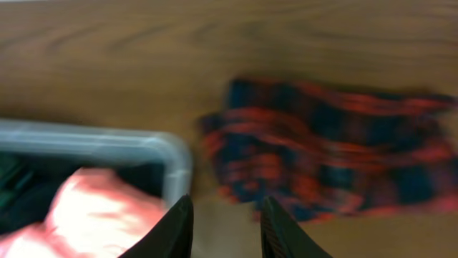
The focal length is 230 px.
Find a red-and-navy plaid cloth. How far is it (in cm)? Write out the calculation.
Position in the image: (346, 153)
Opposite edges: (325, 218), (334, 90)
Size in the image = sqrt((334 - 325)**2 + (218 - 90)**2) = 128 px
Physical size ~ 17.7 cm
Distance = focal length * physical size / size in the image = 230 * 17.7 / 128 = 31.8 cm
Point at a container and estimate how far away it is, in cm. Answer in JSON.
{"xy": [36, 140], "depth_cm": 22.5}
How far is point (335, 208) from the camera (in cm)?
28.4
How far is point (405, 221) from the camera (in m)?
0.311
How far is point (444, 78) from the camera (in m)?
0.361
